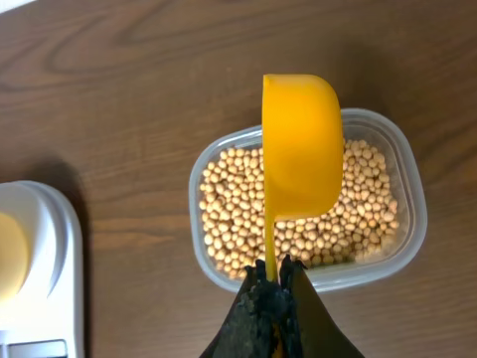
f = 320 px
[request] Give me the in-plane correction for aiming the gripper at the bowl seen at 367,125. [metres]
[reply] Adjust 0.070m right and 0.010m up.
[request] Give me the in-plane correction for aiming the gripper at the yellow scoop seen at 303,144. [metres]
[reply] Adjust 0.012m right and 0.038m up.
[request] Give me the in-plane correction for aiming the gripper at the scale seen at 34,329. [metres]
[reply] Adjust 0.220m left and 0.185m down.
